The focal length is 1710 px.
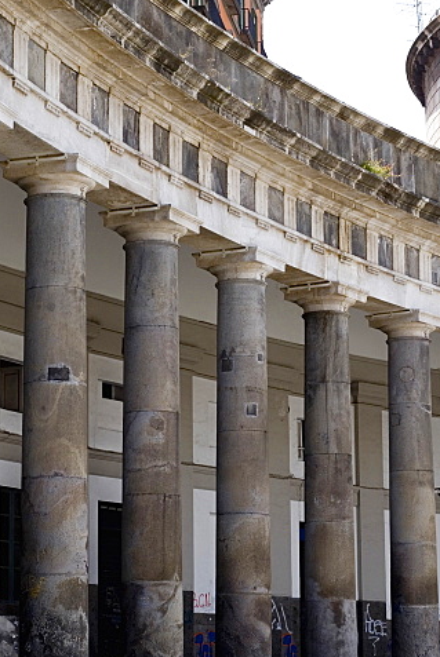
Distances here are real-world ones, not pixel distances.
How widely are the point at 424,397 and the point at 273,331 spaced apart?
6.71m

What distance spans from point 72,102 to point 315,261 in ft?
23.8

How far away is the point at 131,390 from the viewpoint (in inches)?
950

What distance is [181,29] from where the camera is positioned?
25.7 m

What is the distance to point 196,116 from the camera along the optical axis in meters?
25.1

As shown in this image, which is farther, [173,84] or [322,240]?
[322,240]

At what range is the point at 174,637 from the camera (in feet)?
77.3

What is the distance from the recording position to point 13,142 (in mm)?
21508

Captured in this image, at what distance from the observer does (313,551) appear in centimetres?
2813

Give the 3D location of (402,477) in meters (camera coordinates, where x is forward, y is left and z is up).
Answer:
(30.42, -3.24, -2.65)

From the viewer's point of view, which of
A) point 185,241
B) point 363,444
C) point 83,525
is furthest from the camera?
point 363,444

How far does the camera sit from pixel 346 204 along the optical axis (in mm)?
29462

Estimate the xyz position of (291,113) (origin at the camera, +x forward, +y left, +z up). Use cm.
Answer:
(2853, -120, 359)

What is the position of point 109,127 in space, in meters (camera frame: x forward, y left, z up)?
(23.33, 1.51, 2.75)

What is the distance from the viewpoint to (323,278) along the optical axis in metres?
28.7

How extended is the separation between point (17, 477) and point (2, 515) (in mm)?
969

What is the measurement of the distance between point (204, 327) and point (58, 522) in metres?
14.6

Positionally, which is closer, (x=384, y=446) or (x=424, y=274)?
(x=424, y=274)

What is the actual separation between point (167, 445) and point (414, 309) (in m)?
8.54

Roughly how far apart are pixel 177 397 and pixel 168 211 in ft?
8.78

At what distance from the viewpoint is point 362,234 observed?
30.1m

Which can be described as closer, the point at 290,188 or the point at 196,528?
the point at 290,188

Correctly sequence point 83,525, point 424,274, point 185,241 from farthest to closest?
point 424,274 > point 185,241 > point 83,525
